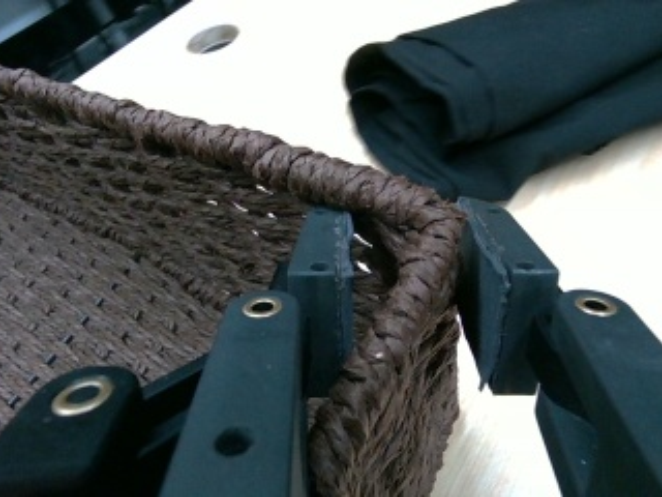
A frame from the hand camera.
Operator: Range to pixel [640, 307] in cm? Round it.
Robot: 18
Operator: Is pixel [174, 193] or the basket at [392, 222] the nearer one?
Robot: basket at [392, 222]
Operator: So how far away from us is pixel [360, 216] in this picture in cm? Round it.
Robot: 12
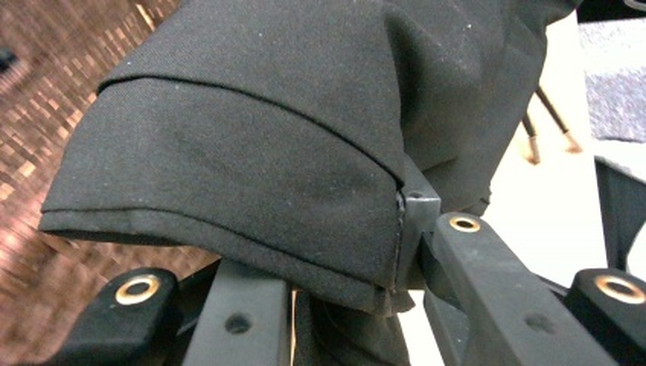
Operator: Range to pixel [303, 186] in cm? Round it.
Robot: 7
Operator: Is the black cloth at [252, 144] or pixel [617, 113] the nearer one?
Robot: black cloth at [252, 144]
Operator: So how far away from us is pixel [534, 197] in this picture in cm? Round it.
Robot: 21
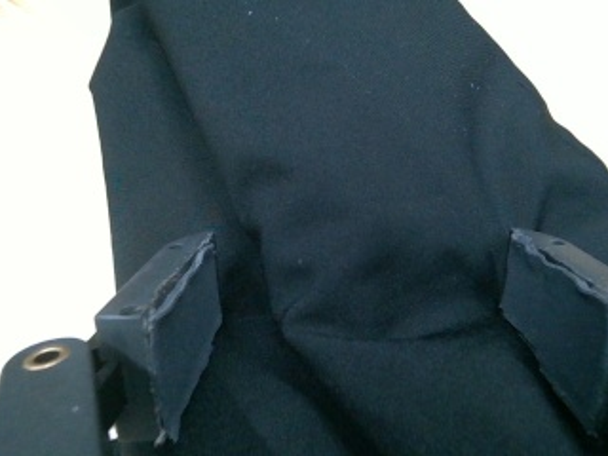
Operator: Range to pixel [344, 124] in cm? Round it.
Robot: 14
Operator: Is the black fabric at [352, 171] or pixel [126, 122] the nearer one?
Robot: black fabric at [352, 171]
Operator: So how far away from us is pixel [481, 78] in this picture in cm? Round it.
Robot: 16
